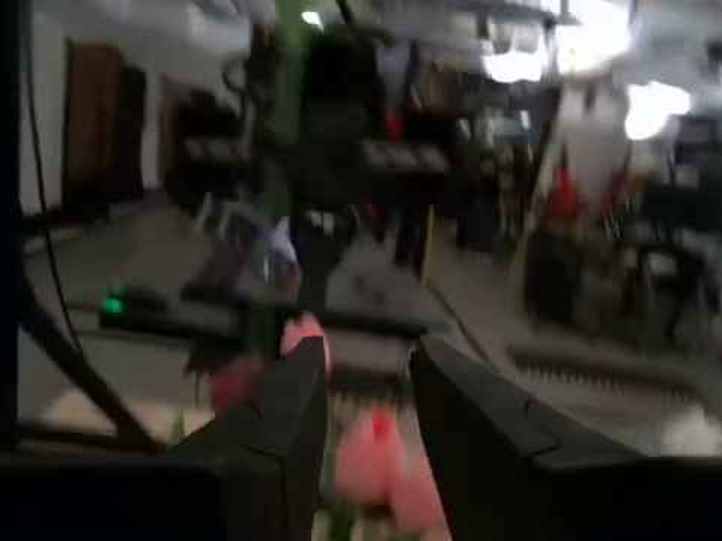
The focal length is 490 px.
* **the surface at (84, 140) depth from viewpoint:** 3.9 m
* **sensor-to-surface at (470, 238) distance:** 5.3 m
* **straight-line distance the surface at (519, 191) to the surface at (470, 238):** 0.7 m
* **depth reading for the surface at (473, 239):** 5.3 m
